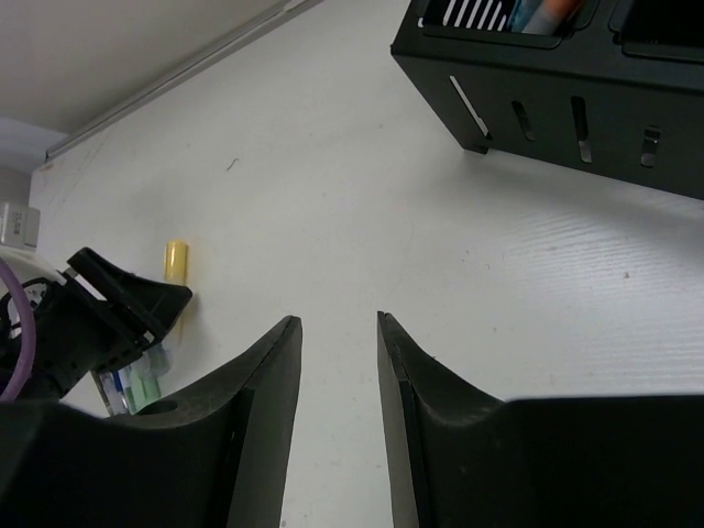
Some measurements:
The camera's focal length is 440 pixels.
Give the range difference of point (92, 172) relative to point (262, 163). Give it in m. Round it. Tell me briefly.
Along the optical axis, point (92, 172) lies beyond point (262, 163) by 0.18m.
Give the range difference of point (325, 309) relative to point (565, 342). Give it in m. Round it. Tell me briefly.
Along the optical axis, point (325, 309) lies beyond point (565, 342) by 0.10m.
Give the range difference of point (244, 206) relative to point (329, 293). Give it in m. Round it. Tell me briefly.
Along the optical axis, point (244, 206) lies beyond point (329, 293) by 0.07m.
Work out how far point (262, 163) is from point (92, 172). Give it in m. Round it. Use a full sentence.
The segment joining point (262, 163) and point (92, 172) has a length of 0.34m.
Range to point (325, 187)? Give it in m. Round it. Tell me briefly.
In this image, the depth of point (325, 187) is roughly 0.40m.
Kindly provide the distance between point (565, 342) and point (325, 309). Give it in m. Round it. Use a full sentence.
The segment joining point (565, 342) and point (325, 309) has a length of 0.19m.
